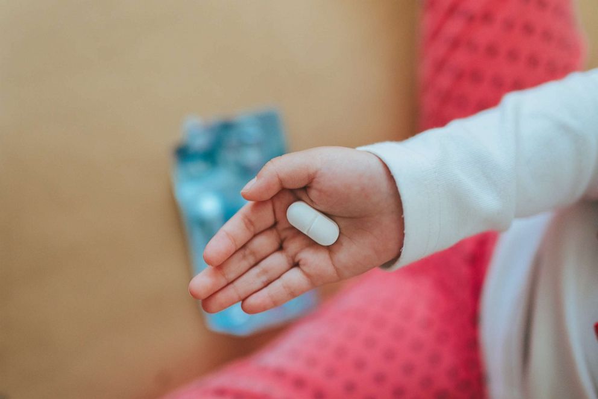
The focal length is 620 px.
**Question:** Is the white oval pill at x=312, y=223 the larger one, or is the blurred blue object at x=221, y=196? Format: JSON
**Answer:** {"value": "blurred blue object"}

**Question:** In this image, is the blurred blue object at x=221, y=196 narrower than 1 inch? Format: JSON
**Answer:** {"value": false}

**Question:** What's the grasp width for the white oval pill at x=312, y=223, in inches? Format: JSON
**Answer:** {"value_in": 0.4}

